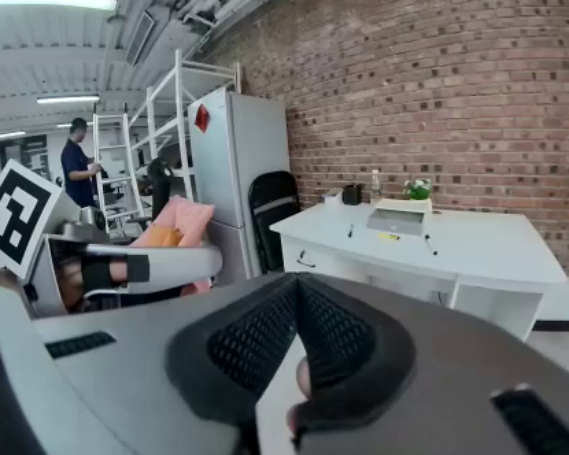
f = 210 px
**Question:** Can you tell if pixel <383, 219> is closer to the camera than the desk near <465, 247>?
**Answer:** No

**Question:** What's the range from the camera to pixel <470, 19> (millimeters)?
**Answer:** 460 millimeters

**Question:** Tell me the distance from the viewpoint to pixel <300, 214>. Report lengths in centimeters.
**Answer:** 124.6 centimeters

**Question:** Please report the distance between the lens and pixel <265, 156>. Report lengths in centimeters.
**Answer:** 133.5 centimeters

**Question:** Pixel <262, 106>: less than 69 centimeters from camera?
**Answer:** No

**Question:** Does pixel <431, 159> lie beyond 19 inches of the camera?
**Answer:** Yes

